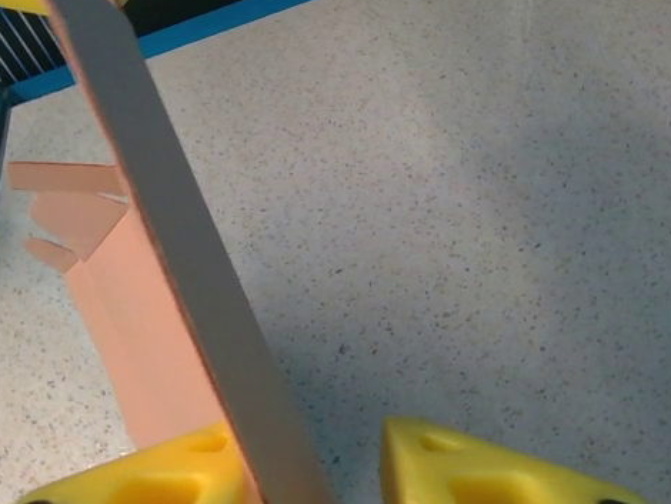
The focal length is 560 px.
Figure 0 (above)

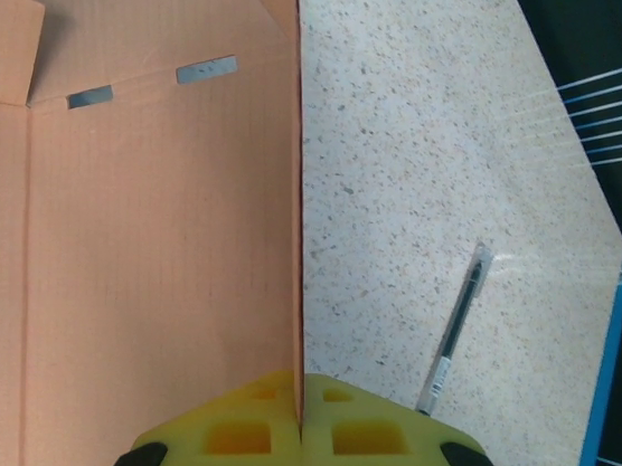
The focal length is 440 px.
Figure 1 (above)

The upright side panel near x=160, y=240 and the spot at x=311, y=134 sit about 127 mm from each other.
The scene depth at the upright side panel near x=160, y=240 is 127 mm.
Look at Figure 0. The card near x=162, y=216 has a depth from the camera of 74 mm.
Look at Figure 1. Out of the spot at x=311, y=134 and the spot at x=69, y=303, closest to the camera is the spot at x=69, y=303.
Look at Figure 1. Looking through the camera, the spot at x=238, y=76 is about 122 mm away.
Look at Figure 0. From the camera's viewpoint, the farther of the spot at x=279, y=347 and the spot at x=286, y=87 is the spot at x=286, y=87.
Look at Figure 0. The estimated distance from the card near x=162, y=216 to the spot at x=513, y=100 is 472 mm.
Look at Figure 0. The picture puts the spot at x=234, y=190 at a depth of 490 mm.
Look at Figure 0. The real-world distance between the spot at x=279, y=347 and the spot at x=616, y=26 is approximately 434 mm.
